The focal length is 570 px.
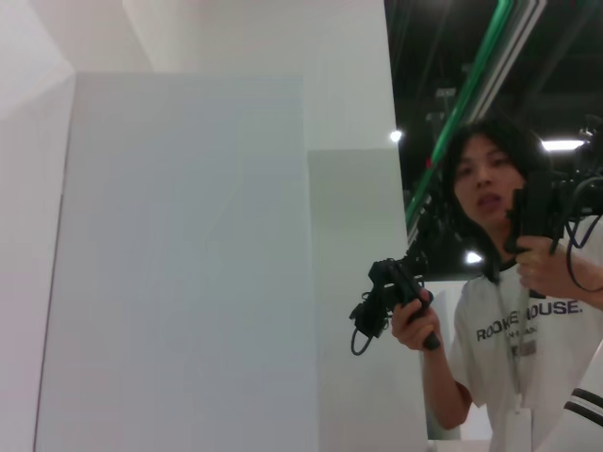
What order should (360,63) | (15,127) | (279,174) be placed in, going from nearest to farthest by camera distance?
1. (15,127)
2. (279,174)
3. (360,63)

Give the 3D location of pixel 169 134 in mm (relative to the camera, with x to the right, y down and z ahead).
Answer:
(-211, -159, 963)

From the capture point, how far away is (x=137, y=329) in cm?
83.9

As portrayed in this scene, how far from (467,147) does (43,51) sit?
2.577 ft

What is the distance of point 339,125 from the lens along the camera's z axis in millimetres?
2330

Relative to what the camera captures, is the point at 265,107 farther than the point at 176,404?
Yes

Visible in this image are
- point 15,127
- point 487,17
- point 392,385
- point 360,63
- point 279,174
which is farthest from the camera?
point 487,17

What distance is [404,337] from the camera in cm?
98.9

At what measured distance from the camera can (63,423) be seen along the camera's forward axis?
2.584 ft

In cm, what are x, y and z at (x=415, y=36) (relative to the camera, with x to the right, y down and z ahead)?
(120.1, -193.9, 580.9)

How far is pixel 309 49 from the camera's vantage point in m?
2.501

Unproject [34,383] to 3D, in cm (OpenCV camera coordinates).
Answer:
(-35.6, 21.2, 79.1)

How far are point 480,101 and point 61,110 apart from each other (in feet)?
16.871

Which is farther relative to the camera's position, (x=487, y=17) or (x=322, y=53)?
(x=487, y=17)

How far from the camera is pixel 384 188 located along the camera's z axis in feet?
7.160

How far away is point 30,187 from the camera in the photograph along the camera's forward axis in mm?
817

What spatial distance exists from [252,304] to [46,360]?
297 mm

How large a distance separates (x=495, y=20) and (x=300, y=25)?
2.855 metres

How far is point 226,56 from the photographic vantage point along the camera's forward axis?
2.484 metres

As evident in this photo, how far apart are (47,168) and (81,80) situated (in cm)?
20.5

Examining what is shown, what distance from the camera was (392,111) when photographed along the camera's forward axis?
2352 millimetres

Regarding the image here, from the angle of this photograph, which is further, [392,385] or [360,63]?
[360,63]

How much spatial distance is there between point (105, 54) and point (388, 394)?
1313 mm
